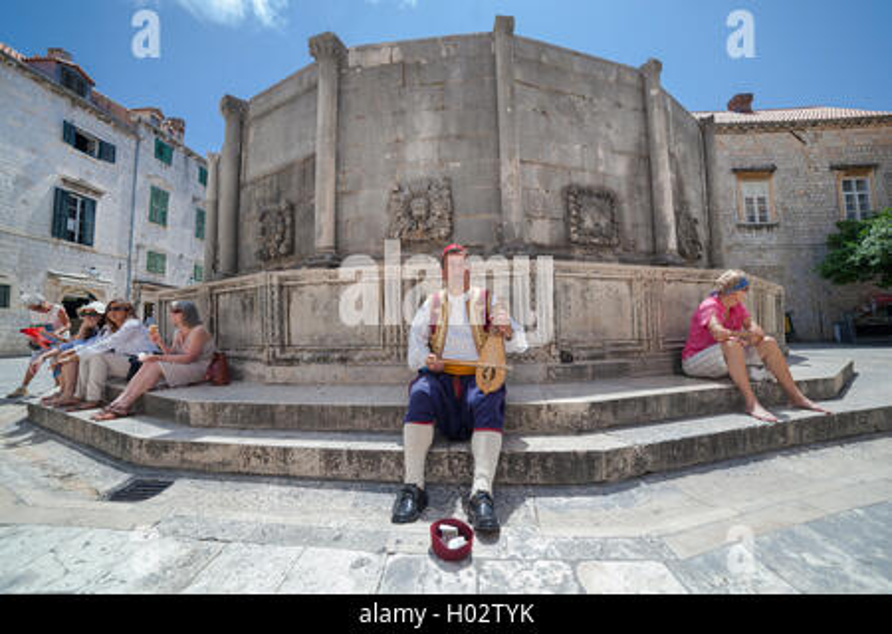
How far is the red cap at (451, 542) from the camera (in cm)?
170.8
